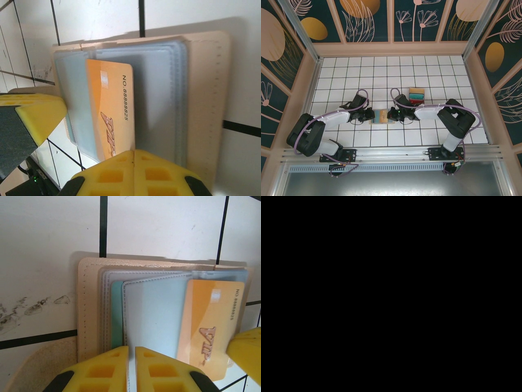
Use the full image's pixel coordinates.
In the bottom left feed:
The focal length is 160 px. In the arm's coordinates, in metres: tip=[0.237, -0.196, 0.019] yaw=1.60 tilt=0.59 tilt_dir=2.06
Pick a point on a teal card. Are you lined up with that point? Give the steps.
Teal card: at (116, 318)
Spot straight below the gripper: (123, 346)
Error right in the image ≈ -0.007 m
Error up in the image ≈ 0.022 m
Image right, in the arm's axes = (cos(yaw), sin(yaw)) = (cos(1.60), sin(1.60)) = (-0.029, 1.000)
Image up, in the arm's axes = (-sin(yaw), cos(yaw)) = (-1.000, -0.029)
Move = error right × image right + error up × image up = -0.007 × (-0.029, 1.000) + 0.022 × (-1.000, -0.029) = (-0.022, -0.008) m
Goal = tip + move = (0.237, -0.196) + (-0.022, -0.008) = (0.215, -0.204) m
Length of the move = √((-0.022)² + (-0.008)²) = 0.023 m
Lined up (within 0.02 m)? 0.023 ≥ 0.02, so no
